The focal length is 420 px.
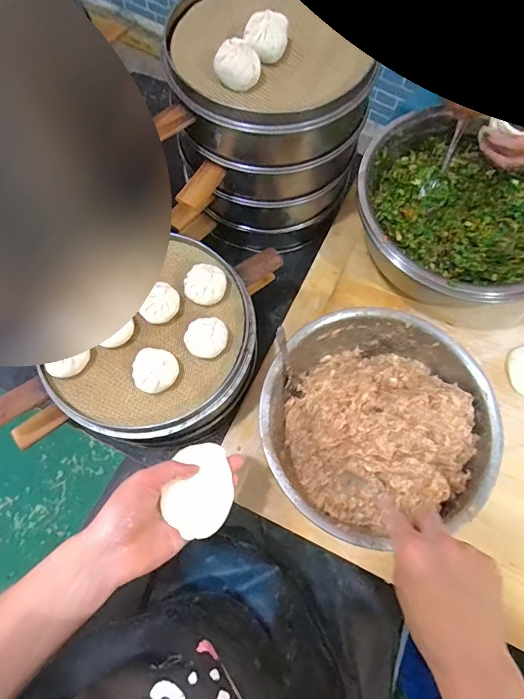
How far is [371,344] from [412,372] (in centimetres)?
6.4

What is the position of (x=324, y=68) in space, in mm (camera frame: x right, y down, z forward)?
(72, -322, 484)

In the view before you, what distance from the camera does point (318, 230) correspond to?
67.0 cm

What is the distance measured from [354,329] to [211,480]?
25.6cm

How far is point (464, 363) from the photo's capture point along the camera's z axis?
0.490 m

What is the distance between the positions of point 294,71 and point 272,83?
3.0cm

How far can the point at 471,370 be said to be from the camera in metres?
0.486

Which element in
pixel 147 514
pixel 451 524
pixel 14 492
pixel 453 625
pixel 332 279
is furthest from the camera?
pixel 14 492

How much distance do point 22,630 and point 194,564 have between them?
21.3cm

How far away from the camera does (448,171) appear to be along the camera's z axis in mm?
605

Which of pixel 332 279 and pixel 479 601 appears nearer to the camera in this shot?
pixel 479 601

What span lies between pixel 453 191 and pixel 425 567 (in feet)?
1.666

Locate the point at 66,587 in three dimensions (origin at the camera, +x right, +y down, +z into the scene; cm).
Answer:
(-15.1, 18.3, 32.4)

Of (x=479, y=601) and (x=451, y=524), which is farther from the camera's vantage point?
(x=451, y=524)

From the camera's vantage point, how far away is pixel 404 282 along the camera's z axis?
63.9 cm

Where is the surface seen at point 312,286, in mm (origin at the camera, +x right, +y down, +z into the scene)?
(75, -93, 627)

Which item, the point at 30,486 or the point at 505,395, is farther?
the point at 30,486

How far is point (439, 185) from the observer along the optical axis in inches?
23.75

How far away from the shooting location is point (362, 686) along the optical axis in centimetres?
46.6

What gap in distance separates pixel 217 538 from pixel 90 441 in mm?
889

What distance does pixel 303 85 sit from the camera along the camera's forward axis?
1.580 ft

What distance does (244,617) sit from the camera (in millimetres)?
434

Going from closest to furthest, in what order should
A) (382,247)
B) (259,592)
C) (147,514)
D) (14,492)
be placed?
(147,514), (259,592), (382,247), (14,492)
